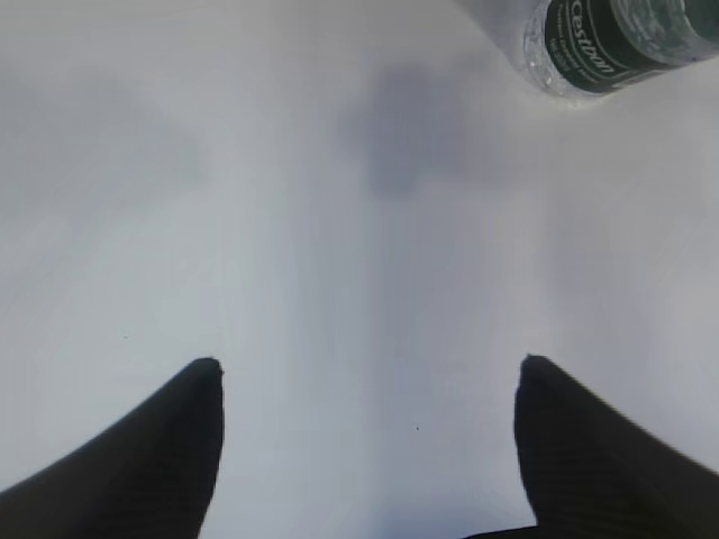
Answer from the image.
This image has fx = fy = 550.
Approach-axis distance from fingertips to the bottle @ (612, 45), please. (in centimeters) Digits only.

13.3

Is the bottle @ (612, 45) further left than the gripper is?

no

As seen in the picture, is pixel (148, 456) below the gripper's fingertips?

yes

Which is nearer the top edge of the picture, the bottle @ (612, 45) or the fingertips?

the bottle @ (612, 45)

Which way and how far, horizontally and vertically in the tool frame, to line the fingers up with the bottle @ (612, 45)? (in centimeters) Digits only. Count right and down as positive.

(9.6, -7.0)

